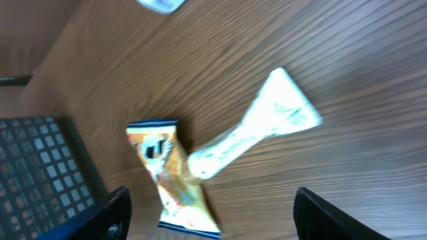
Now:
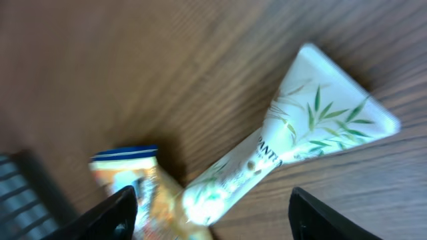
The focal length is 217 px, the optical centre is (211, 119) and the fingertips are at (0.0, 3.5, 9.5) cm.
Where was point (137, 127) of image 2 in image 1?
[164, 107]
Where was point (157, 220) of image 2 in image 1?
[167, 172]
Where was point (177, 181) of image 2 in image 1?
[185, 151]
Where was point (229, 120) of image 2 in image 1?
[229, 110]
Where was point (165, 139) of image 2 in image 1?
[183, 118]
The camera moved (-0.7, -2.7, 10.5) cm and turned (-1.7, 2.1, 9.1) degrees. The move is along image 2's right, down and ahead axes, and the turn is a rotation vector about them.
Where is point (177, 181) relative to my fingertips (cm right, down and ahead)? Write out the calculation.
Match in image 1: (185, 151)
Lens distortion: small
Without the rotation = (185, 151) rotated by (1.7, -2.1, -9.1) degrees = (182, 149)
Shift in y = 149 - 181 = -32 px
Pixels from centre = 149 - 119 = 30 px
Depth = (focal length * move down - pixels from centre * move ahead) / shift = (217 * (-2.7) - 30 * 10.5) / (-32) = (-585.9 - 315) / (-32) = -900.9 / (-32) = 28.2 cm
Right of the camera ≈ -4.5 cm
Down from the camera ≈ 8.2 cm
Offset = (right, down, depth) - fingertips = (-4.5, 8.2, 28.2) - (0.0, 3.5, 9.5) = (-4.5, 4.7, 18.7) cm
Between the fingers? no
